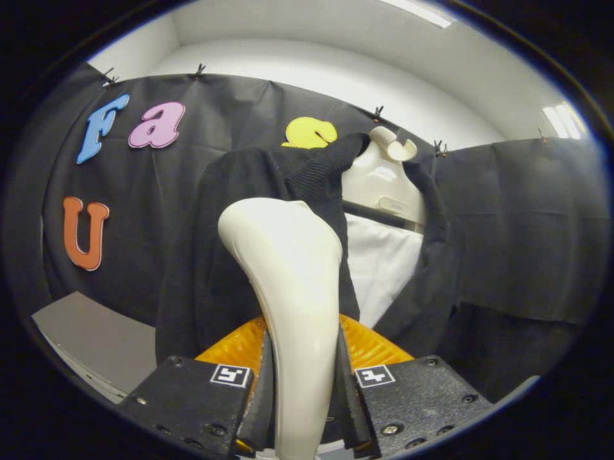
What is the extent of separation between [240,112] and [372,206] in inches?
24.83

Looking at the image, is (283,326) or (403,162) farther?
(403,162)

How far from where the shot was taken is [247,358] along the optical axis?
8.2 centimetres

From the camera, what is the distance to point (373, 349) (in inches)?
3.49

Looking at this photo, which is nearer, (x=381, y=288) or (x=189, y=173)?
(x=381, y=288)

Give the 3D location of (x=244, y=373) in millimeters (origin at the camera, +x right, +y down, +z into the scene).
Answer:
(-26, 68, 62)

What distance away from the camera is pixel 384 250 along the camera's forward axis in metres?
0.21

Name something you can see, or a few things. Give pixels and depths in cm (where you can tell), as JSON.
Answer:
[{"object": "white shirt", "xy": [382, 262], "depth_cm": 21.0}, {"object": "white mannequin torso", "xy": [382, 181], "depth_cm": 23.6}, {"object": "cream-white garment steamer", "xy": [291, 282], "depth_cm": 11.1}, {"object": "black jacket", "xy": [226, 255]}, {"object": "grey tabletop", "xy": [92, 338]}]

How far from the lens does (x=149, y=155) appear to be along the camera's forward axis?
47.9 centimetres

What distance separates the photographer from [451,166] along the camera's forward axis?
73.6 centimetres

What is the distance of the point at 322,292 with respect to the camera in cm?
11.6

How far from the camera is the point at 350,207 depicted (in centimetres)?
21.6

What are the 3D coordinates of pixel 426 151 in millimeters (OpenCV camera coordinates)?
(600, -459, 838)

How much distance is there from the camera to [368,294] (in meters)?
0.20

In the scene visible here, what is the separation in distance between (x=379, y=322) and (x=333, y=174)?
0.614 feet

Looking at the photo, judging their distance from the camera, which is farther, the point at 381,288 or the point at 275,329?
the point at 381,288

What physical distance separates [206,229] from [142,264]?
573 millimetres

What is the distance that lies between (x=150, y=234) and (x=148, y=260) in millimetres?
97
